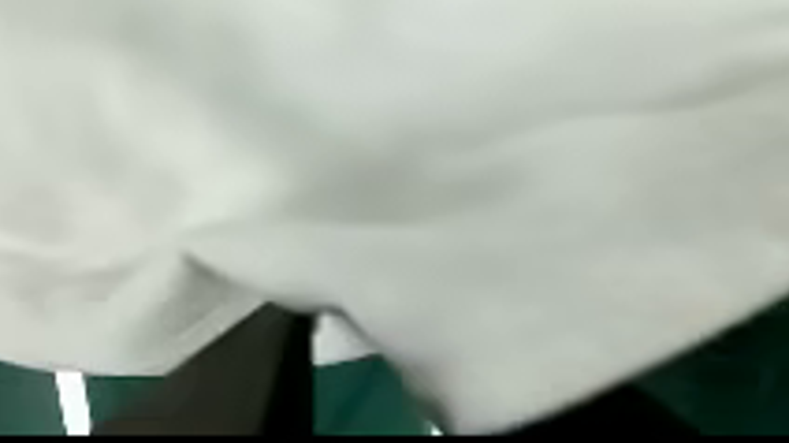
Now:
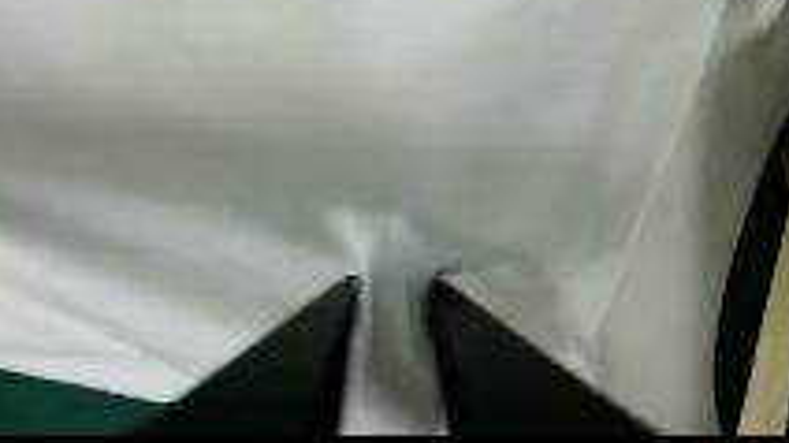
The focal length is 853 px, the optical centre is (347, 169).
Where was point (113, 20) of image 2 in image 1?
out of view
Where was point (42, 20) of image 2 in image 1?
out of view
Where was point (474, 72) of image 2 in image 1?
out of view
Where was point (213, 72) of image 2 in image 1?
out of view
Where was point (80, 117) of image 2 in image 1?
out of view
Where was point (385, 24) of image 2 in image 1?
out of view
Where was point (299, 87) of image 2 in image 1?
out of view
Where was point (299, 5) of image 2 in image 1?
out of view
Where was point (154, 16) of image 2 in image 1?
out of view
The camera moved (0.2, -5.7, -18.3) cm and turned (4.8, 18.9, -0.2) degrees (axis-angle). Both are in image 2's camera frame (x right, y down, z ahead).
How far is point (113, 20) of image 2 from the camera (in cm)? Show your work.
Match in image 1: out of view, so can't triangulate
Depth by eye ≈ 29.4 cm
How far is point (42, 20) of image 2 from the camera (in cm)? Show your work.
Match in image 1: out of view, so can't triangulate
Depth by eye ≈ 29.9 cm
